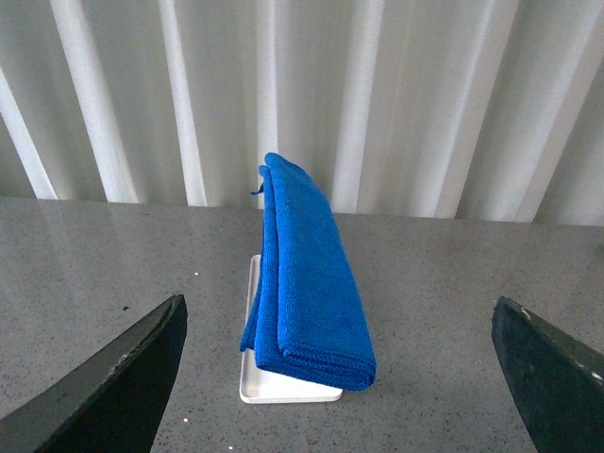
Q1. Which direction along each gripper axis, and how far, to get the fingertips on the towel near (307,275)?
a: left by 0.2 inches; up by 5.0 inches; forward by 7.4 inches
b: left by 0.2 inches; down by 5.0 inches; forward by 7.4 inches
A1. b

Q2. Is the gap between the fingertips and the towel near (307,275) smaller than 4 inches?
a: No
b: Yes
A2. a

